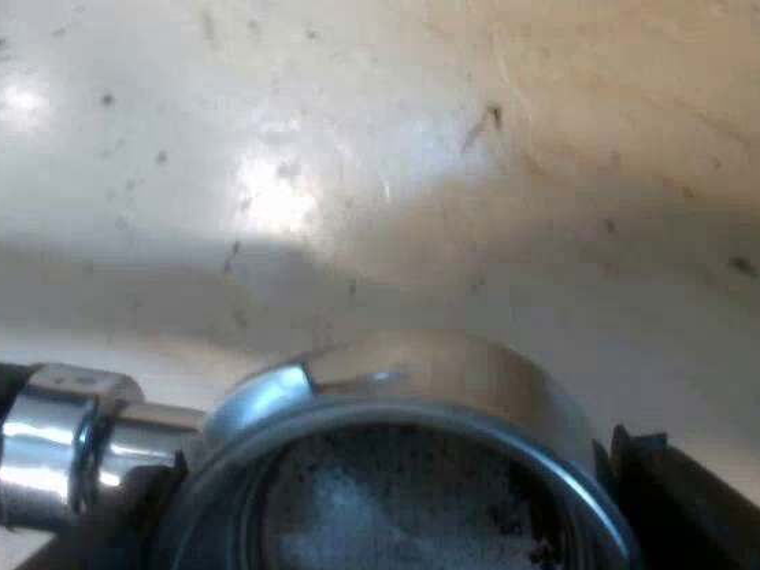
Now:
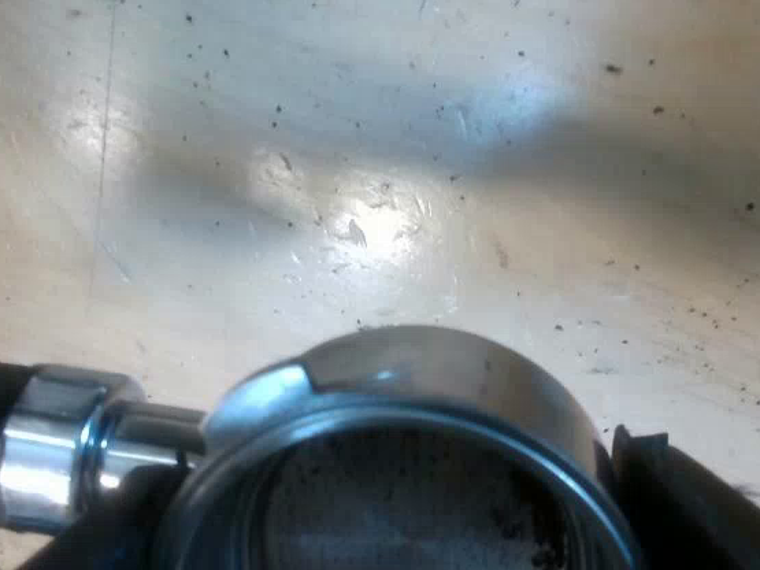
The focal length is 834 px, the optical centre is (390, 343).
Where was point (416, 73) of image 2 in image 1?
[449, 225]
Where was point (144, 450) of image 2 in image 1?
moved
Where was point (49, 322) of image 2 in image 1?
out of view
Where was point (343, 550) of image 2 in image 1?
moved
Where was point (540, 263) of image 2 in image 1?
hidden
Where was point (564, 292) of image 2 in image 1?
hidden
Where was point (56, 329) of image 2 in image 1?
out of view
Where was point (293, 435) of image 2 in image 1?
moved
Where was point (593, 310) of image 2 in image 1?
out of view
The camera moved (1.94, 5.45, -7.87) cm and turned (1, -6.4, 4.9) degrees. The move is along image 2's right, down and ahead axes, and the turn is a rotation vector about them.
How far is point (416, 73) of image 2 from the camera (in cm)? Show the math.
In image 1: (449, 225)
Lens distortion: small
Corrected for the turn = (449, 225) rotated by (-1, 6.4, -4.9) degrees = (534, 230)
Parallax in y = 230 - 73 = 157 px
Pixels from centre = 230 - 343 = -113 px
Depth = (focal length * move down - pixels from centre * move ahead) / parallax = (834 * 5.45 - (-113) * (-7.87)) / 157 = (4545.3 - 889.31) / 157 = 3655.99 / 157 = 23.3 cm
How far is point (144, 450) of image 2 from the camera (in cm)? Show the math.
In image 1: it moved, so can't triangulate
Estimated depth ~ 12.1 cm
